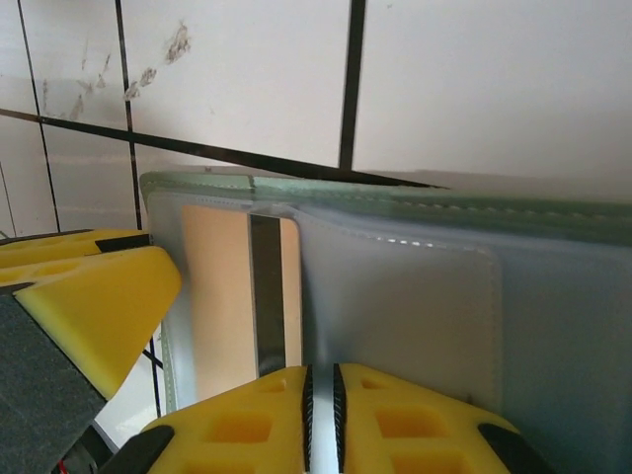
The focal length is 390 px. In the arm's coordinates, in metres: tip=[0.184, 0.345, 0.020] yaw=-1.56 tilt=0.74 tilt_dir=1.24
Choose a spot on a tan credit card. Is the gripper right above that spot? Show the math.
Tan credit card: pixel (242, 256)
Where the gripper would land: (327, 383)
Error right in the image ≈ -0.030 m
Error up in the image ≈ 0.026 m
Image right, in the arm's axes = (cos(yaw), sin(yaw)) = (cos(-1.56), sin(-1.56)) = (0.011, -1.000)
Image up, in the arm's axes = (-sin(yaw), cos(yaw)) = (1.000, 0.011)
Move = error right × image right + error up × image up = -0.030 × (0.011, -1.000) + 0.026 × (1.000, 0.011) = (0.026, 0.030) m
New position = tip + move = (0.184, 0.345) + (0.026, 0.030) = (0.210, 0.375) m
Distance to move = √(0.026² + 0.030²) = 0.040 m
Lined up (within 0.02 m)? 0.040 ≥ 0.02, so no
